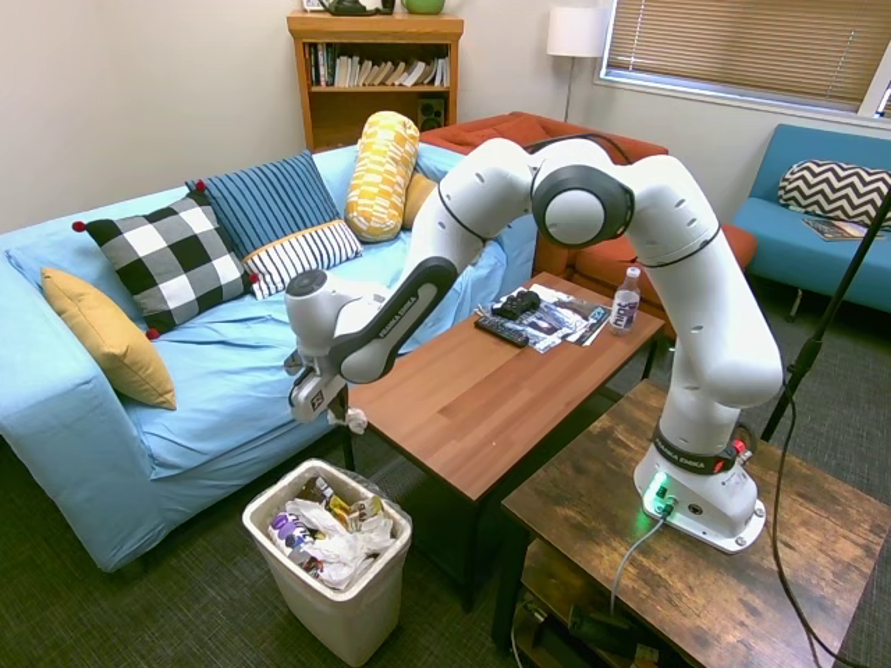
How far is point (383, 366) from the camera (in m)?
0.839
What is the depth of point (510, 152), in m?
0.723
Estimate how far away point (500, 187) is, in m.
0.731
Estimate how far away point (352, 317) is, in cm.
85.4
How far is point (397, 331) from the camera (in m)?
0.810
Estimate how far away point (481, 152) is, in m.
0.738
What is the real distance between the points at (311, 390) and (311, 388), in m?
0.003
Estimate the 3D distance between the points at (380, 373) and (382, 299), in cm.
12.3
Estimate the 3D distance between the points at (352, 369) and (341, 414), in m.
0.276
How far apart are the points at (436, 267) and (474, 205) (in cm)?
9.8
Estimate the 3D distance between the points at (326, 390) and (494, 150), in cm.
51.5
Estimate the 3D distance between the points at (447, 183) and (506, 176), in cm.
8.6
